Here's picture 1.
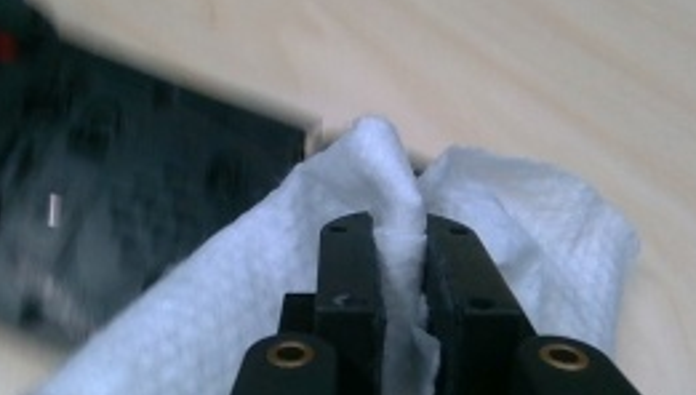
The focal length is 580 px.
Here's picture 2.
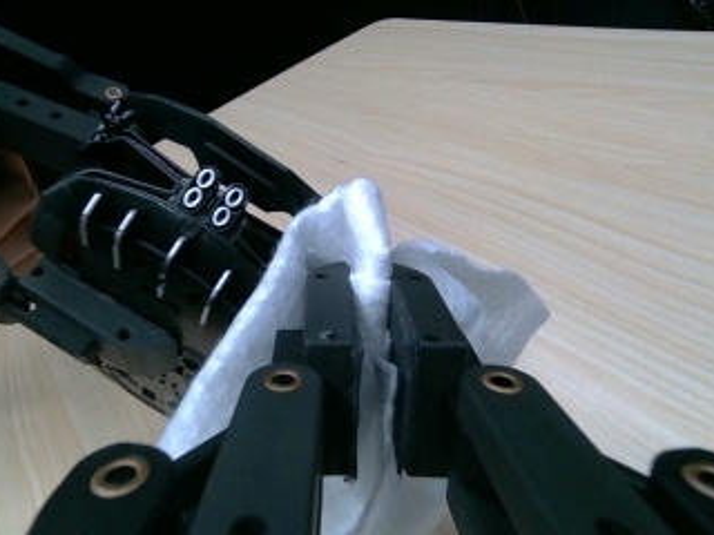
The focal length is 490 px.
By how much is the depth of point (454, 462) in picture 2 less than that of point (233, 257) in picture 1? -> 2.4 centimeters
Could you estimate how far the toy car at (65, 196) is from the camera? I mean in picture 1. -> 11.9 centimeters
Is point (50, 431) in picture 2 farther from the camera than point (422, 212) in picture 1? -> Yes
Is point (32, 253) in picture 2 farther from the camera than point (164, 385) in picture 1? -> Yes
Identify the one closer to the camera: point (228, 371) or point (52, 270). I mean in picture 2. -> Point (228, 371)
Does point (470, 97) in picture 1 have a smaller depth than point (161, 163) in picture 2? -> No
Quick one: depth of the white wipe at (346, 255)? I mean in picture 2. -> 11.3 centimeters
